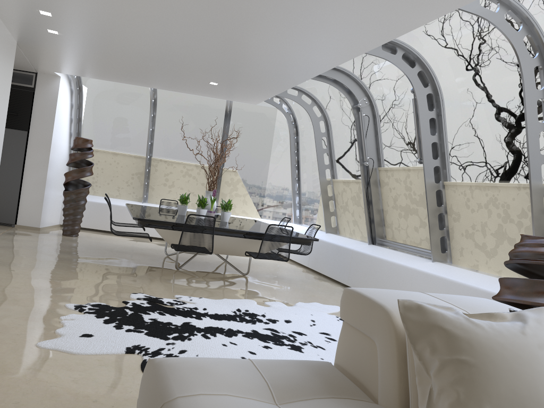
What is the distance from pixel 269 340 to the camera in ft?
13.3

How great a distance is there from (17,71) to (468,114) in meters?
7.81

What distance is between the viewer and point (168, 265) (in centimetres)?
710

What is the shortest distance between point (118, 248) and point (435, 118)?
5.43 metres

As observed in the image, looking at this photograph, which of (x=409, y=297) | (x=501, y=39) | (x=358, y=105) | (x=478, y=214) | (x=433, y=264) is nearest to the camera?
(x=409, y=297)

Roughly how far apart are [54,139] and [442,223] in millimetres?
7065

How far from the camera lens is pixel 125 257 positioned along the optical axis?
7252 mm

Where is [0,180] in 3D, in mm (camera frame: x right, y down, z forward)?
(-5023, -427, 8708)

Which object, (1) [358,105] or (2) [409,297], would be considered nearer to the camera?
(2) [409,297]

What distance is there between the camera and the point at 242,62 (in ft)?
20.0

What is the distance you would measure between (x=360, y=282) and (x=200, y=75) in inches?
154

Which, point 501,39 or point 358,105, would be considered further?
point 358,105

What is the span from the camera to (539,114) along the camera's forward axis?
449 cm

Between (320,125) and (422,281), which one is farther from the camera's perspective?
(320,125)

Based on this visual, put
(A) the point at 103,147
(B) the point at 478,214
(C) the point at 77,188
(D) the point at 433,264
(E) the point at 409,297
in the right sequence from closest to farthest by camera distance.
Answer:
(E) the point at 409,297
(B) the point at 478,214
(D) the point at 433,264
(C) the point at 77,188
(A) the point at 103,147

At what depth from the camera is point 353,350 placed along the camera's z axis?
2.21 metres

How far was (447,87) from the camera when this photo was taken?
220 inches

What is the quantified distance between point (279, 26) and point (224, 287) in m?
3.23

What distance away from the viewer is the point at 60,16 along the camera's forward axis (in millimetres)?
5270

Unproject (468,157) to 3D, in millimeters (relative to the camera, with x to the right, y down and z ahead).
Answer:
(2281, -539, 5459)

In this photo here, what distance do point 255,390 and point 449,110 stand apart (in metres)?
4.76

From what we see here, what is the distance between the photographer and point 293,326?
4.60 meters

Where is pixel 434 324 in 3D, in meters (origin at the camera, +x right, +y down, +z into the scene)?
(0.58, 0.43, 1.68)
